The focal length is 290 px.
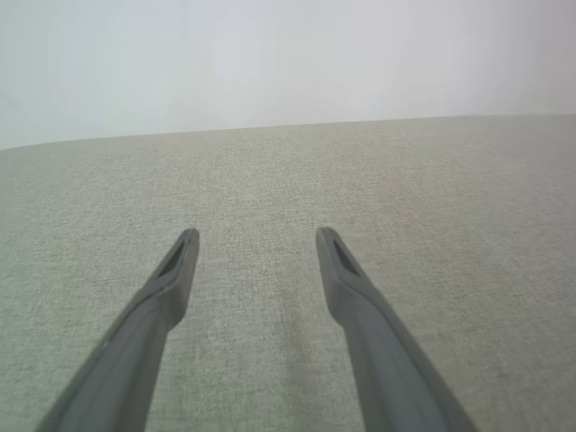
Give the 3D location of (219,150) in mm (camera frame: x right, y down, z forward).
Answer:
(-73, -71, 311)

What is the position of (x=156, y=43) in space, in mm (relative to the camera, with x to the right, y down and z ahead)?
(-211, -279, 450)

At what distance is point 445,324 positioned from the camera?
0.529 ft

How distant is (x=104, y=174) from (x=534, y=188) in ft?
1.280

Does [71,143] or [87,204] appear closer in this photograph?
[87,204]

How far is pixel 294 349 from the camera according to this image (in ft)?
0.472

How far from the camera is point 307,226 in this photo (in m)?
0.211

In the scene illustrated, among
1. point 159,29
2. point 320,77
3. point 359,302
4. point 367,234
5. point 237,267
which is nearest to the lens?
point 359,302

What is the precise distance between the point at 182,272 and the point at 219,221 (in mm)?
130

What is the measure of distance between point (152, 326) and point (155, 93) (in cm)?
52.7

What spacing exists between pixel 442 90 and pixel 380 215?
50.2cm

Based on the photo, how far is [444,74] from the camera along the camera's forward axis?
58.1cm

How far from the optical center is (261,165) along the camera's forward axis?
0.923 ft

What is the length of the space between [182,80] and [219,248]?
0.416 m

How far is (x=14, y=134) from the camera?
1.540 feet

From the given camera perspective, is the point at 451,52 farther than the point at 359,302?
Yes

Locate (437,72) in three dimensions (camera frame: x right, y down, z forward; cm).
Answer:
(27.8, -26.9, 57.6)

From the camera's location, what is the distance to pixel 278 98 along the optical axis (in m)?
0.543

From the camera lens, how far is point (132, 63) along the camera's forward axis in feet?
1.502

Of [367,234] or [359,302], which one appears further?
[367,234]

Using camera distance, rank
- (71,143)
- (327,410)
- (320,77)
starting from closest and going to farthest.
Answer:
(327,410)
(71,143)
(320,77)

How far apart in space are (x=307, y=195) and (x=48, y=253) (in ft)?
0.638

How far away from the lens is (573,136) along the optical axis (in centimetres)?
36.5
